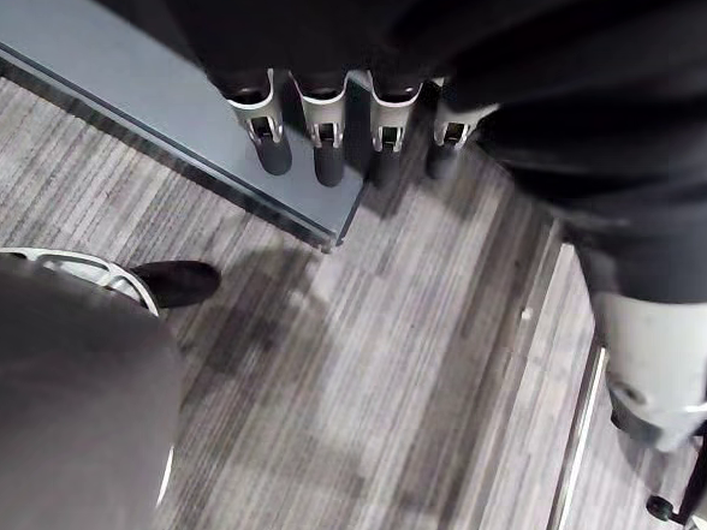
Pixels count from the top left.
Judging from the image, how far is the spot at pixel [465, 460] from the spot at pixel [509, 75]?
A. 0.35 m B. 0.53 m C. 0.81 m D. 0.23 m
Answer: C. 0.81 m
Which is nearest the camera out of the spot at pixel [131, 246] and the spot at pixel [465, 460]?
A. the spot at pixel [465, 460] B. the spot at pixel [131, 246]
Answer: B. the spot at pixel [131, 246]
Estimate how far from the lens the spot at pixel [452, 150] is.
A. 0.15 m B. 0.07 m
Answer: A. 0.15 m
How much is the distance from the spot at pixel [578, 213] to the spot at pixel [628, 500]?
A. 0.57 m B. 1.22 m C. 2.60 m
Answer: B. 1.22 m
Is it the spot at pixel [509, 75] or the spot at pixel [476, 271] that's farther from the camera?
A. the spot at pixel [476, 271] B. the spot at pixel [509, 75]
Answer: A. the spot at pixel [476, 271]
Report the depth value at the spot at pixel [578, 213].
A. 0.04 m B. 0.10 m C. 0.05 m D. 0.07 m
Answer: D. 0.07 m
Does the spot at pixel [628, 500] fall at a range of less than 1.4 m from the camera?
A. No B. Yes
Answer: B. Yes
